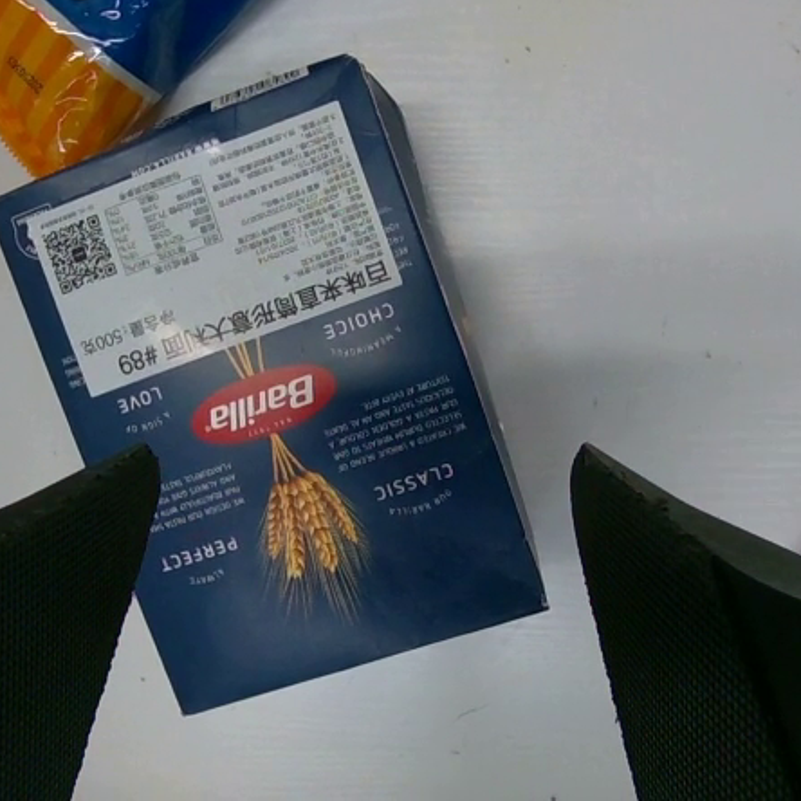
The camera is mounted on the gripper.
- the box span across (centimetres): 14
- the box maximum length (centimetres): 19
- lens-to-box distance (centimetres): 24
